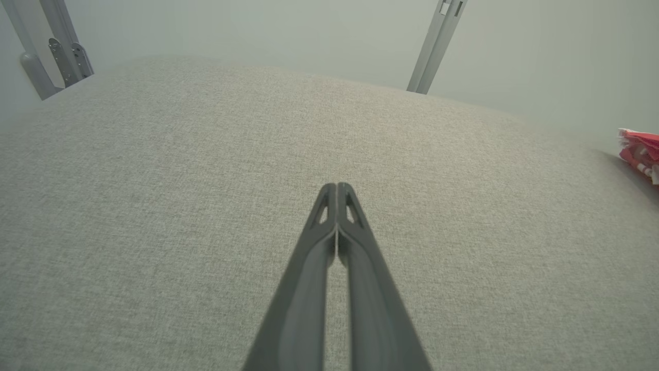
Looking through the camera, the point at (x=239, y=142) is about twenty-four centimetres away.
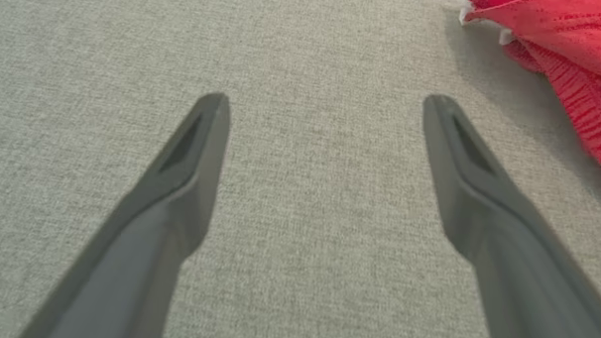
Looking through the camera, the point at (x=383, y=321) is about eighteen centimetres away.
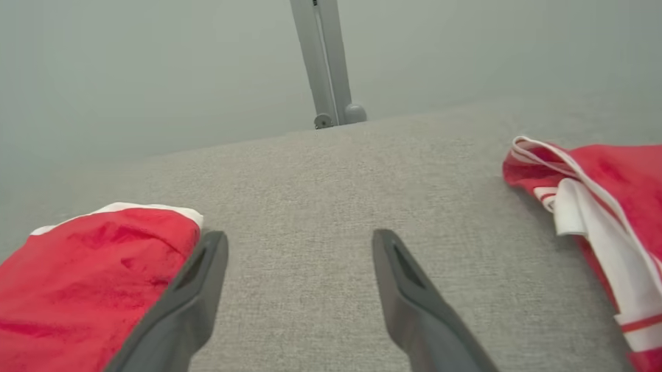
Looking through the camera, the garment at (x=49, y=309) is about nineteen centimetres away.
